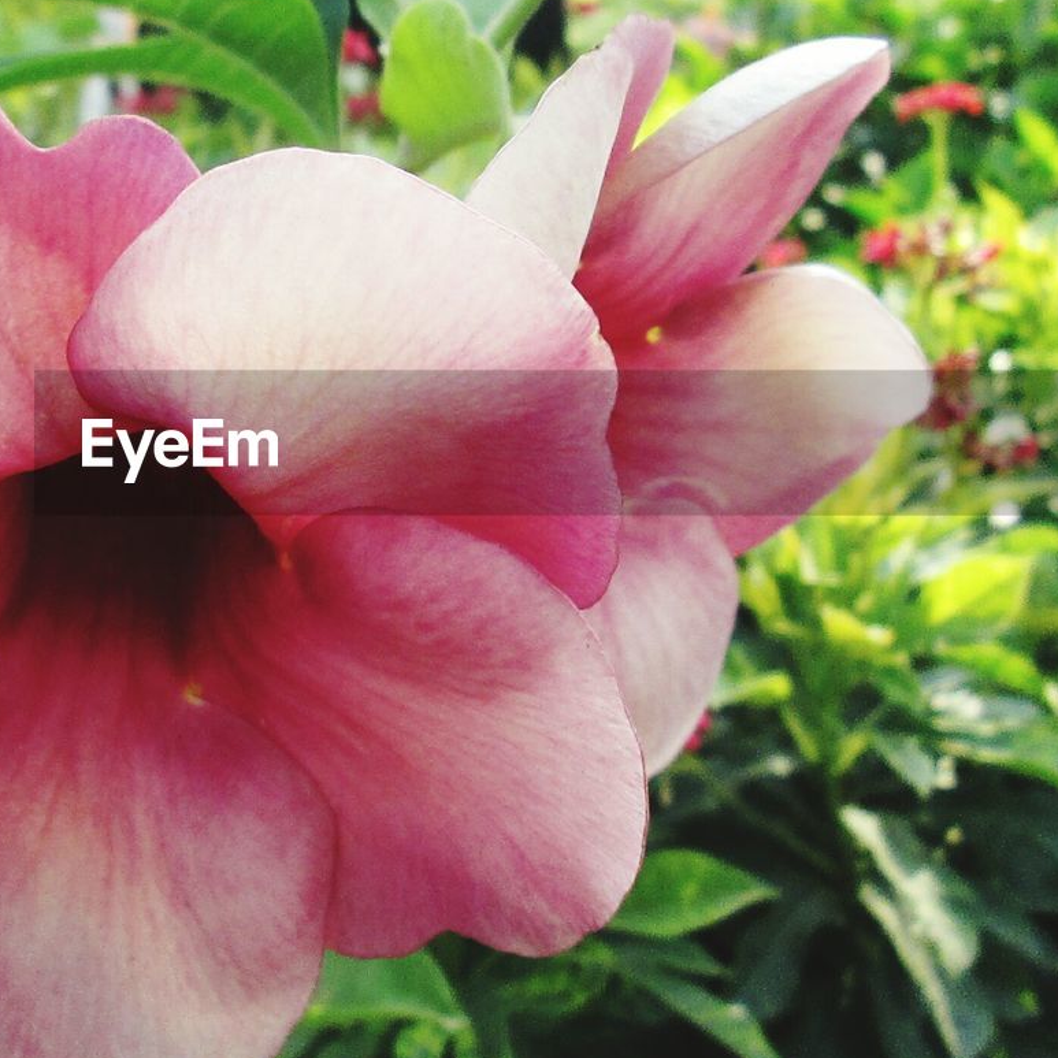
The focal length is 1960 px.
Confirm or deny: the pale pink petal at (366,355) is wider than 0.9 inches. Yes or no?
yes
